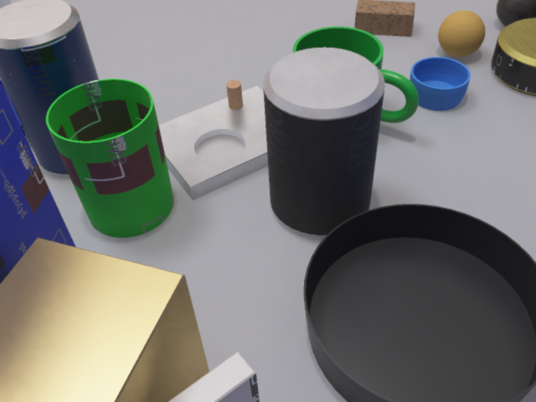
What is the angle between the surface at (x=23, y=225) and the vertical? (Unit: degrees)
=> 0°
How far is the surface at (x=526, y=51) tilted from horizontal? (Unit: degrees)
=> 1°
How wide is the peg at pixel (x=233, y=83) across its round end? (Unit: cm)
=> 1.3 cm
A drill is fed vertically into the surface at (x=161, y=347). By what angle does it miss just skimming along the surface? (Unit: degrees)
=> 0°
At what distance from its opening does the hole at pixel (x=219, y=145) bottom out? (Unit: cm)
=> 0.6 cm
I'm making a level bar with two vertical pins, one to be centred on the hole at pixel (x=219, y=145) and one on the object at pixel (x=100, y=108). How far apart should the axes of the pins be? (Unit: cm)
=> 8.3 cm
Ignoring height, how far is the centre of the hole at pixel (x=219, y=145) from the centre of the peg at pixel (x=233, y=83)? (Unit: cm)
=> 5.3 cm
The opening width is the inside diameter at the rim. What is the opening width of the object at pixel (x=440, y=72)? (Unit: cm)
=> 4.7 cm
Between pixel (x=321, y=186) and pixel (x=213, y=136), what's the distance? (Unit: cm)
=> 14.3 cm
